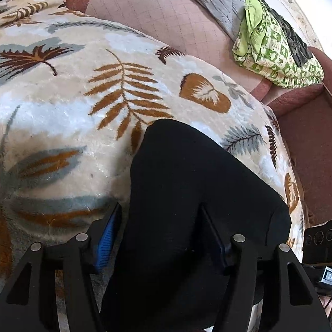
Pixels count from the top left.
The camera depth at the spot at <271, 169> is 272mm.
The camera's distance to the spot at <259, 108> comes out to 484mm.
From the viewpoint of this photo, the spot at <276, 80> is 450mm away.
In this image, the depth of the spot at <207, 69> is roughly 385mm.
Relative to the camera, the spot at <286, 159> sits at a depth of 462mm.
The range from the camera to the spot at <133, 221> is 100mm.
The real-world distance between the spot at <271, 169> and the spot at <286, 159> is approximately 291mm.
